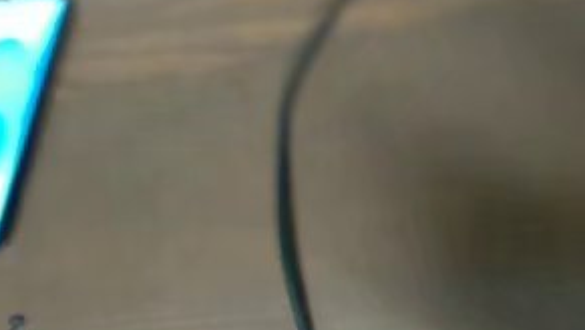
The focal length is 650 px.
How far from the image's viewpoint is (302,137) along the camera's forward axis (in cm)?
30.5

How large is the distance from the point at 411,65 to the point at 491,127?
0.050 m

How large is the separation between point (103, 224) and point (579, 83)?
8.95 inches

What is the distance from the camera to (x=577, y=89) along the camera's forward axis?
27.3 centimetres

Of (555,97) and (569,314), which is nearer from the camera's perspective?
(569,314)

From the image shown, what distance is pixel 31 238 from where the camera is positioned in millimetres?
327

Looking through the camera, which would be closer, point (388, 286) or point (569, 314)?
point (569, 314)

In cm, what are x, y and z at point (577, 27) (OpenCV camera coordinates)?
(13.0, -6.3, 28.5)

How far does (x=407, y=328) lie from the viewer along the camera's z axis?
254 millimetres

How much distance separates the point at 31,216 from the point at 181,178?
81mm

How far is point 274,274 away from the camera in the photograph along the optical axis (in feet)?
0.919

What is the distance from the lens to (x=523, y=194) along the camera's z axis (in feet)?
0.857

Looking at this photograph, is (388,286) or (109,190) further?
(109,190)

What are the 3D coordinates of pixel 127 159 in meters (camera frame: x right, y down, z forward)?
(-0.081, -0.003, 0.329)

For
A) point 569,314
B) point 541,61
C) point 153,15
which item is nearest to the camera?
point 569,314

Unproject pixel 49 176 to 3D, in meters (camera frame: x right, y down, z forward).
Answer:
(-0.122, 0.005, 0.340)

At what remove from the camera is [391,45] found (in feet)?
1.023

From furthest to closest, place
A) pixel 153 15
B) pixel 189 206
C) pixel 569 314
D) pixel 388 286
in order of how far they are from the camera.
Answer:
pixel 153 15 → pixel 189 206 → pixel 388 286 → pixel 569 314

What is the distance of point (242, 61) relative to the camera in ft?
1.097

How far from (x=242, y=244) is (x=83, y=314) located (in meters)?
0.078

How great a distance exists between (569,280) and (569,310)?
0.011 m

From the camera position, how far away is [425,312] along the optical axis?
25.4cm

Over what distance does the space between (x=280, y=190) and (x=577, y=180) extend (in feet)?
0.417
